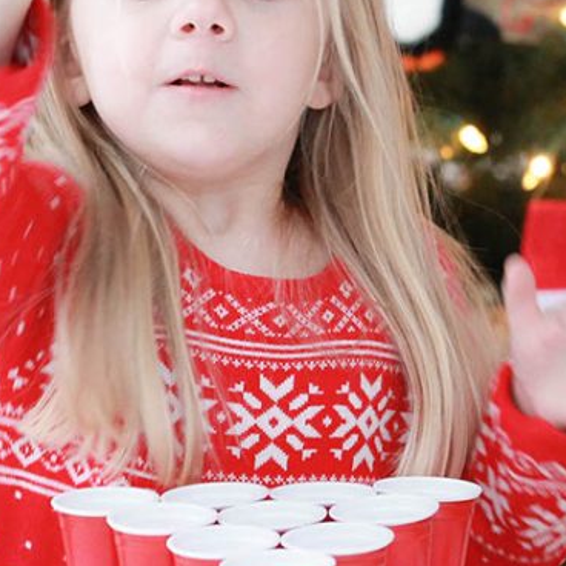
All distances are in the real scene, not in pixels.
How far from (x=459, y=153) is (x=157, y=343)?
120 centimetres

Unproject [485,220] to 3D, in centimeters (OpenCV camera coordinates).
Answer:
(29, -9, 218)

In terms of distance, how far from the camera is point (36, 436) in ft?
3.12

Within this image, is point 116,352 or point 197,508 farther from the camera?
point 116,352

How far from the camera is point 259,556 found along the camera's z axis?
666 millimetres

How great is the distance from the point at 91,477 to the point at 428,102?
1.25 metres

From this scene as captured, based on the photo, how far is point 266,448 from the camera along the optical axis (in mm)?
966

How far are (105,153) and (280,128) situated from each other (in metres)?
0.12

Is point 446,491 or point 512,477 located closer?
point 446,491

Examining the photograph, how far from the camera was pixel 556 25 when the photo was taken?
82.9 inches

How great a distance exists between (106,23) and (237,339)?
22 cm

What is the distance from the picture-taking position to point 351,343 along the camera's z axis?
102 centimetres

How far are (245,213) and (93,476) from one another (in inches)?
8.6

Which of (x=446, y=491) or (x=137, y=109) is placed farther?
(x=137, y=109)

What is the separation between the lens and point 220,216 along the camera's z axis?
3.41ft

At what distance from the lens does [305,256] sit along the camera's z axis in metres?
1.07

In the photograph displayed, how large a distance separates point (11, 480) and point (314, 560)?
1.18ft

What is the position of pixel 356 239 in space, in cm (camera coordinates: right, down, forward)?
(5, -3, 110)

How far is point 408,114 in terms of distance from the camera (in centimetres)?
117

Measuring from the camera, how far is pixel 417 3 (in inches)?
76.7

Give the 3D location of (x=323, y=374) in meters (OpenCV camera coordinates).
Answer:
(0.03, 0.06, 0.99)
